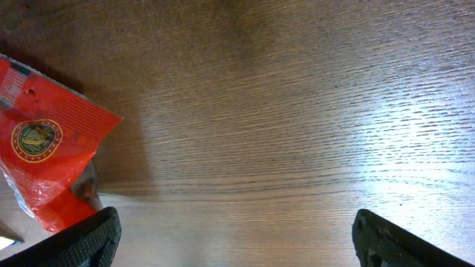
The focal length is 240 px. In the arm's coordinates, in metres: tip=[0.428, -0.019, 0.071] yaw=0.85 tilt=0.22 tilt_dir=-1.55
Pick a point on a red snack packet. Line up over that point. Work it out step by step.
Red snack packet: at (55, 126)
Spot straight below the gripper: (254, 121)
Offset right in the picture ~ -0.119 m
Offset up in the picture ~ 0.004 m
Picture right, in the arm's axes = (cos(yaw), sin(yaw)) = (cos(0.85), sin(0.85)) = (0.660, 0.751)
Picture up, in the arm's axes = (-sin(yaw), cos(yaw)) = (-0.751, 0.660)
Move = offset right * picture right + offset up * picture up = -0.119 * (0.660, 0.751) + 0.004 * (-0.751, 0.660) = (-0.082, -0.087) m
New position = tip + move = (0.428, -0.019) + (-0.082, -0.087) = (0.346, -0.106) m
Length of the move = sqrt((-0.082)**2 + (-0.087)**2) = 0.120 m
Lined up already (within 0.02 m)? 0.120 >= 0.02, so no
